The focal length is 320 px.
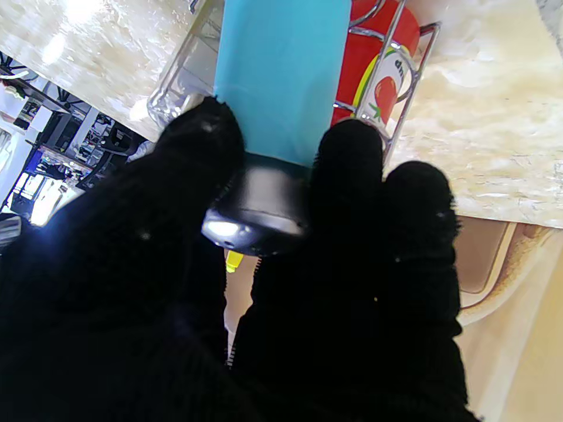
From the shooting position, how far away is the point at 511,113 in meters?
0.211

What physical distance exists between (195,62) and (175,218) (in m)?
0.101

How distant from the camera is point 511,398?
281 millimetres

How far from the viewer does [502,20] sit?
0.158 meters

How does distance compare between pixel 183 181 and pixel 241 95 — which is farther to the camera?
pixel 241 95

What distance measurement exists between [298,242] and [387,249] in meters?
0.028

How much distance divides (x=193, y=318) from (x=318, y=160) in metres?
0.074

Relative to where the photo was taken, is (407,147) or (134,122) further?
(134,122)

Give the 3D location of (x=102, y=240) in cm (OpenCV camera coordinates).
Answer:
(-3.4, 0.5, 5.7)

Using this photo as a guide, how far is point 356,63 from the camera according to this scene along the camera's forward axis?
152mm

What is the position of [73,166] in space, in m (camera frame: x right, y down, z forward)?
(-1.714, -0.369, 2.487)

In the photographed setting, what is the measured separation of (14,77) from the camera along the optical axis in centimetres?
82.1

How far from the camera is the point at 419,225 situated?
0.313 ft

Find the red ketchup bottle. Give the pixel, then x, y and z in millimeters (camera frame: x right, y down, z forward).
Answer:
(360, 56), at (36, -71, 153)

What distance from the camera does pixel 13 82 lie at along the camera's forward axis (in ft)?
2.774

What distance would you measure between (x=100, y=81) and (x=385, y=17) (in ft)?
1.396

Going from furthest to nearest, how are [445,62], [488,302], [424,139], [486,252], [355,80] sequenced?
[486,252], [488,302], [424,139], [445,62], [355,80]

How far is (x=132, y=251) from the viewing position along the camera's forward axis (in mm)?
59
